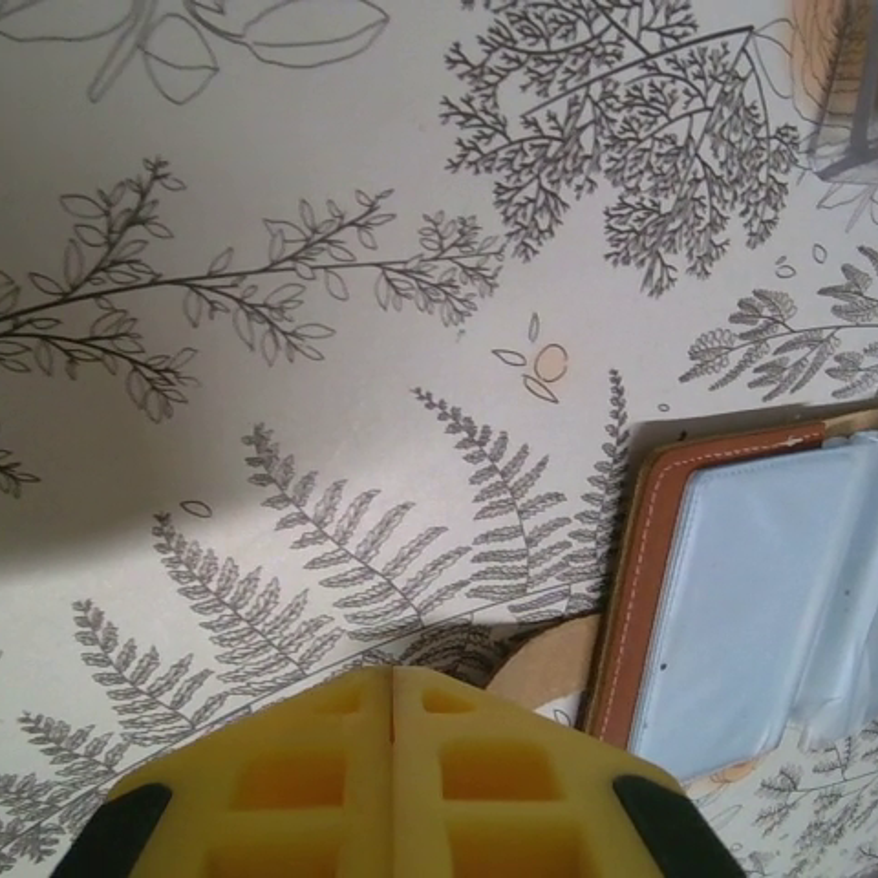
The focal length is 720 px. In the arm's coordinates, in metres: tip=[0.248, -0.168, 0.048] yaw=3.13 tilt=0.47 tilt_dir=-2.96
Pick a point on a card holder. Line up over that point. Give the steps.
Card holder: at (807, 589)
Spot straight below the gripper: (297, 572)
Gap right in the image ≈ 0.130 m
Gap up in the image ≈ -0.035 m
Image right, in the arm's axes = (cos(yaw), sin(yaw)) = (cos(3.13), sin(3.13)) = (-1.000, 0.012)
Image up, in the arm's axes = (-sin(yaw), cos(yaw)) = (-0.012, -1.000)
Move = gap right × image right + gap up × image up = 0.130 × (-1.000, 0.012) + (-0.035) × (-0.012, -1.000) = (-0.130, 0.037) m
Target = tip + move = (0.248, -0.168) + (-0.130, 0.037) = (0.118, -0.131) m
Length of the move = √((-0.130)² + 0.037²) = 0.135 m
Lined up to begin with (within 0.02 m)? 0.135 ≥ 0.02, so no
